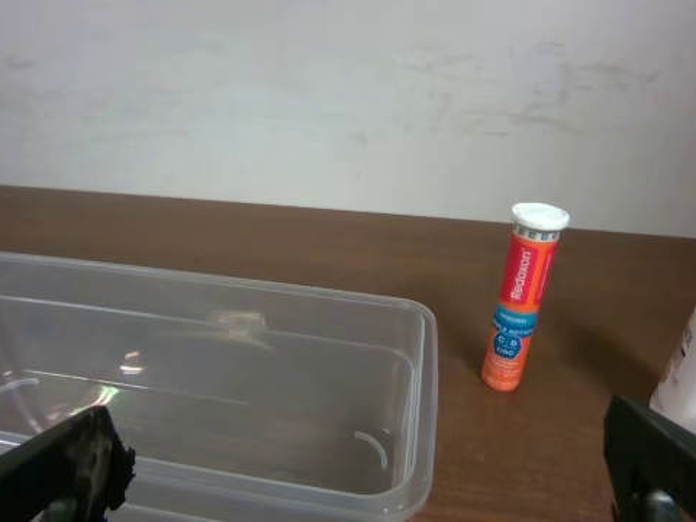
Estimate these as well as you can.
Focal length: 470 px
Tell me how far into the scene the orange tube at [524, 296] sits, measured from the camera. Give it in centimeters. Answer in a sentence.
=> The depth of the orange tube at [524, 296] is 31.1 centimeters.
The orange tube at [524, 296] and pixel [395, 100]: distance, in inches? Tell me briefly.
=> Straight-line distance, the orange tube at [524, 296] to pixel [395, 100]: 13.0 inches.
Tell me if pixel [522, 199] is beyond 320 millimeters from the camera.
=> Yes
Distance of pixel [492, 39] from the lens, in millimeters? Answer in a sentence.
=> The camera is separated from pixel [492, 39] by 505 millimeters.
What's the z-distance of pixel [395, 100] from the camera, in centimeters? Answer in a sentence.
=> Pixel [395, 100] sits 55.5 centimeters from the camera.
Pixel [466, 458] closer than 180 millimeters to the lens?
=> No
